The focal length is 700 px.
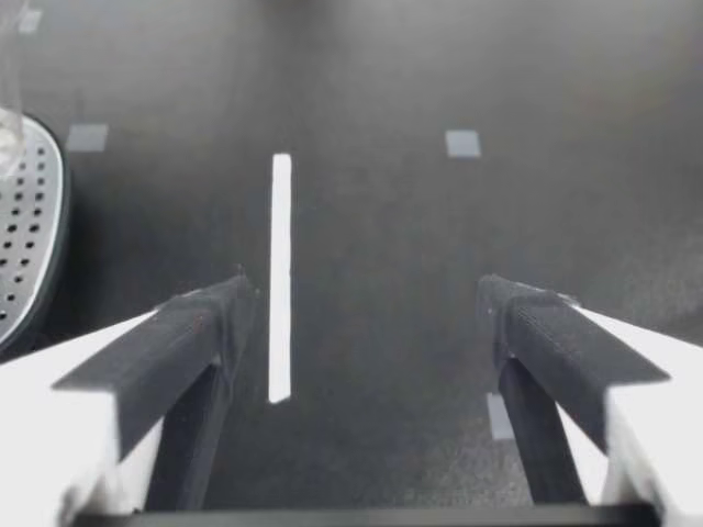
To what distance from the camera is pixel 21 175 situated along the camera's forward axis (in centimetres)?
33.5

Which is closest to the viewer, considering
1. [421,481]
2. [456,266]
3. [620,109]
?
[421,481]

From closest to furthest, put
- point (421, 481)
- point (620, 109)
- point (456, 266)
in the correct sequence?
point (421, 481) < point (456, 266) < point (620, 109)

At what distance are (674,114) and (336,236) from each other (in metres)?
0.234

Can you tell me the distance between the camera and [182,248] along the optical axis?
1.174 feet

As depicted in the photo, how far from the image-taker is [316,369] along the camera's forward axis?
13.02 inches

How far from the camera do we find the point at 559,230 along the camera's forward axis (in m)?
0.386

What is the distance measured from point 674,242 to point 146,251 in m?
0.284

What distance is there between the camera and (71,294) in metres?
0.339

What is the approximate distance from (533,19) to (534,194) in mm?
148

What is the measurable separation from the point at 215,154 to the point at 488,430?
8.19 inches

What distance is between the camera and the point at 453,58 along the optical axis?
446 mm

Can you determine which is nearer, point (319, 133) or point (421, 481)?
point (421, 481)

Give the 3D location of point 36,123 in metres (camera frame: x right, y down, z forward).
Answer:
(-0.169, -0.069, 0.351)

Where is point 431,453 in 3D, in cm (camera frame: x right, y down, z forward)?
(2.6, 8.7, 31.5)

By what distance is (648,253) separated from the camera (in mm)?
384

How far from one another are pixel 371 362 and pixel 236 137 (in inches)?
6.08

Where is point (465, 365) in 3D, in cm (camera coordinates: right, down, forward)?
(4.4, 5.1, 33.9)

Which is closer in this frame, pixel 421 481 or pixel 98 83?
pixel 421 481

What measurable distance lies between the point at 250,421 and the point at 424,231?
0.445 ft

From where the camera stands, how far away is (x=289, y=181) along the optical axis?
38.5 cm

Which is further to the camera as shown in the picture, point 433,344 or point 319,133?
point 319,133

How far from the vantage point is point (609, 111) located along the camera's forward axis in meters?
0.435
